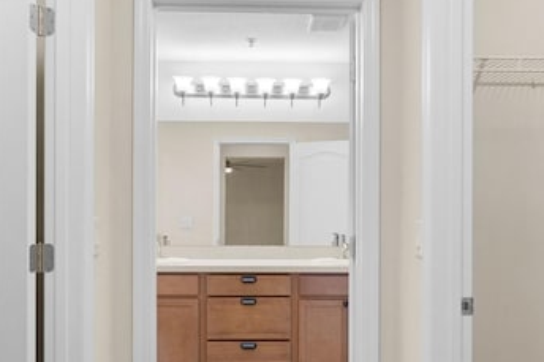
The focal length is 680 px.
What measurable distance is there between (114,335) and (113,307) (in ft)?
0.36

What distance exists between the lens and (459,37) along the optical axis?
2070 mm

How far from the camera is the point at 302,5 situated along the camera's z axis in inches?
104

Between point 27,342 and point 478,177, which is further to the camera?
point 478,177

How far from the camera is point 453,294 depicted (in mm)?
2011

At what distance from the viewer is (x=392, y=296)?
2532 mm

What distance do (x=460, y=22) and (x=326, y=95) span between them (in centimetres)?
252

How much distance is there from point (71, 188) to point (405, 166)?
1145mm

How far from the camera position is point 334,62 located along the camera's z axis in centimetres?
458

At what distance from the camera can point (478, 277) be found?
101 inches

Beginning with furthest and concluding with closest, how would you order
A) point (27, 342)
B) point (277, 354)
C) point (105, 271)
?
point (277, 354) > point (105, 271) > point (27, 342)

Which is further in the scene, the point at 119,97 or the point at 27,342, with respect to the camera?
the point at 119,97

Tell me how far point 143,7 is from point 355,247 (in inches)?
47.1

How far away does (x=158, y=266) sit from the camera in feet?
13.8

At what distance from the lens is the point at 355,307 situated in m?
2.59

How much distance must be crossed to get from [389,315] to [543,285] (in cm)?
59

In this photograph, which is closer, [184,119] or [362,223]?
[362,223]

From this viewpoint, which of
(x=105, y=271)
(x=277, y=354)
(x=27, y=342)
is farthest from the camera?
(x=277, y=354)

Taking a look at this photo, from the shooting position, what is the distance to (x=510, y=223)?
258 cm

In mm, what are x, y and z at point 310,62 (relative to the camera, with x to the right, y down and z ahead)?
(256, -782, 4584)

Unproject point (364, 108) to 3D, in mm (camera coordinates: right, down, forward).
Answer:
(341, -267, 2546)

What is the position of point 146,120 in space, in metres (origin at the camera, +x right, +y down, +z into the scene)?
(-0.46, -0.22, 2.51)

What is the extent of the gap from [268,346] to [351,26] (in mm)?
2206
